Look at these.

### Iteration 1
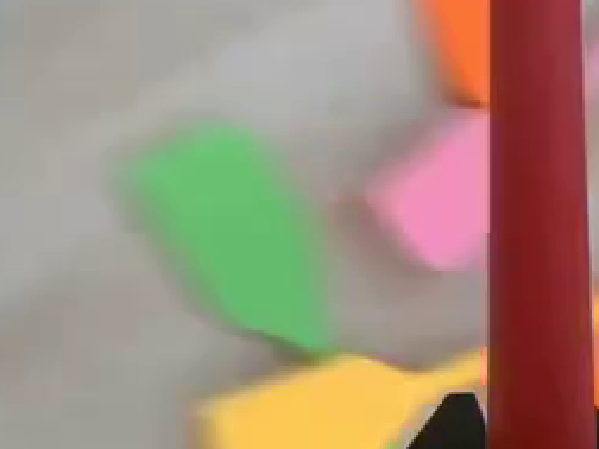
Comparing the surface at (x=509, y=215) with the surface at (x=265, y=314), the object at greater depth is the surface at (x=265, y=314).
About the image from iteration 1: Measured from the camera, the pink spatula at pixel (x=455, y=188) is 24 centimetres away.
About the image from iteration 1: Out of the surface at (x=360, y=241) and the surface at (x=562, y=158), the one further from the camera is the surface at (x=360, y=241).

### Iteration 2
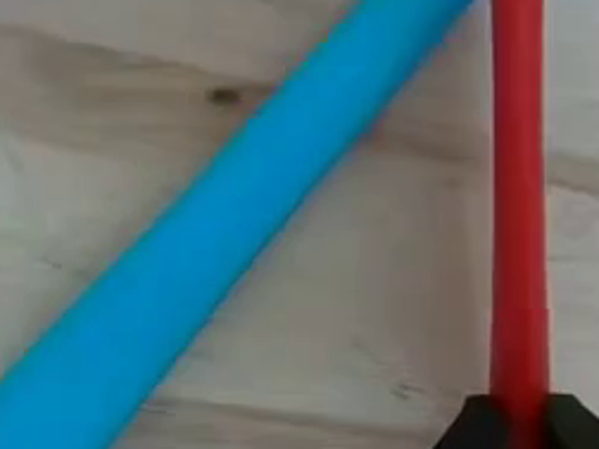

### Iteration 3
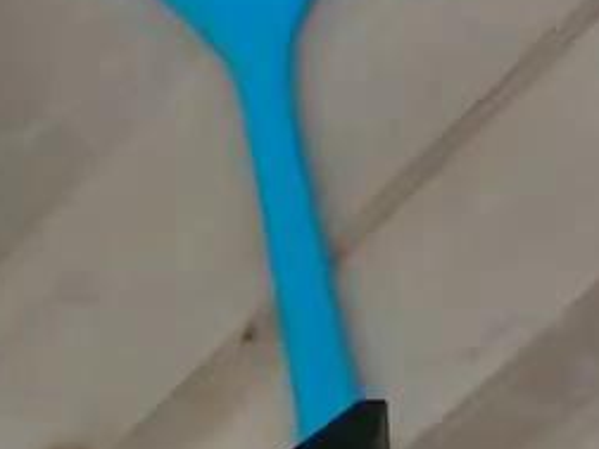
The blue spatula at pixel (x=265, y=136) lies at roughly 15 centimetres from the camera.

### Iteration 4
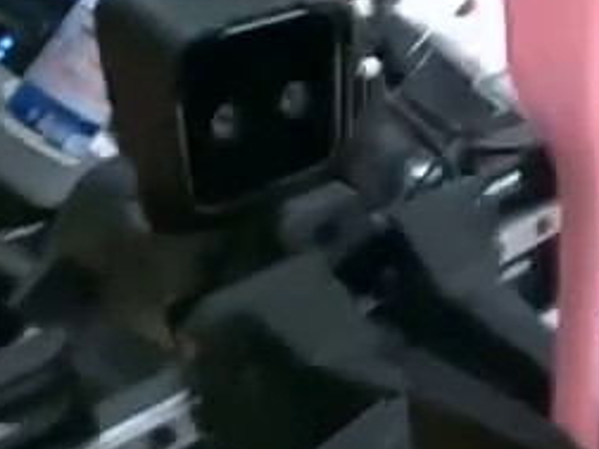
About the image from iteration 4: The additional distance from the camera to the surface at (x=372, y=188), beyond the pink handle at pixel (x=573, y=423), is 7 centimetres.
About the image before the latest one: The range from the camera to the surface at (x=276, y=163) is 15 centimetres.
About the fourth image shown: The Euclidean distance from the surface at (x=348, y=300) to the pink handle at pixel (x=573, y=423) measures 5 centimetres.
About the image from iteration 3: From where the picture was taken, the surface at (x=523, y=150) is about 15 centimetres away.
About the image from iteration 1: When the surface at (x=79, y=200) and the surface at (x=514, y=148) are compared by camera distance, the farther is the surface at (x=79, y=200).
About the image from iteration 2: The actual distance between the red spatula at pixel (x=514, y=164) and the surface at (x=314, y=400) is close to 5 centimetres.
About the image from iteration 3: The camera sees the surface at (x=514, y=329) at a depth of 15 centimetres.
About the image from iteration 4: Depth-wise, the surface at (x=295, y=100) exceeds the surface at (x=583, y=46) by 9 centimetres.
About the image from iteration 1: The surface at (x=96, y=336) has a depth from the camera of 21 centimetres.
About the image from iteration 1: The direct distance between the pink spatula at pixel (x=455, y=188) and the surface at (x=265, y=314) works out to 7 centimetres.
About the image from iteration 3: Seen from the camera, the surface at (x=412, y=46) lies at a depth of 15 centimetres.
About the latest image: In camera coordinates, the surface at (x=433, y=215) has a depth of 18 centimetres.
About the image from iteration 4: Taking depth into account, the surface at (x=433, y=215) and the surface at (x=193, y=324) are 6 centimetres apart.
